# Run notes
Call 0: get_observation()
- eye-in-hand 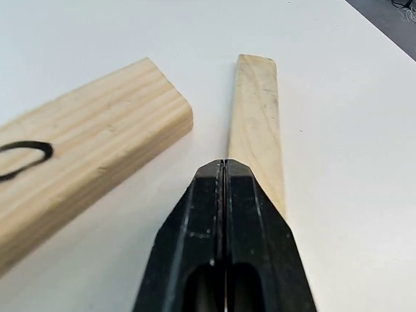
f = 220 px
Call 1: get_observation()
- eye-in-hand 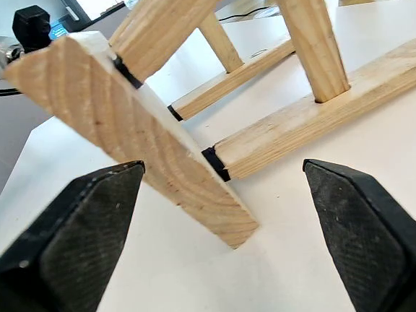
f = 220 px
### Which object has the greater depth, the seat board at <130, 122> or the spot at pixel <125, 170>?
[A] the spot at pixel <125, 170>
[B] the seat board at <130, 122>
B

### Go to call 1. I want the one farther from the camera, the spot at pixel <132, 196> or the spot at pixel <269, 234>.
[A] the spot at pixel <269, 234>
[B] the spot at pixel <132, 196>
A

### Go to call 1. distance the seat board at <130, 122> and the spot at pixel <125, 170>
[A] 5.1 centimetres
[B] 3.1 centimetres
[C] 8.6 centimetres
B

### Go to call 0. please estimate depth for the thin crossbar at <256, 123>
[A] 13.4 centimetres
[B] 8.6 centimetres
A

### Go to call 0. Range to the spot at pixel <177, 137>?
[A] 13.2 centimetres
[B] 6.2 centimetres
A

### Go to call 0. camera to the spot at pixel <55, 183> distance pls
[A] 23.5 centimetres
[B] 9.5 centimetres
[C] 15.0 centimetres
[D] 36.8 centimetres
B

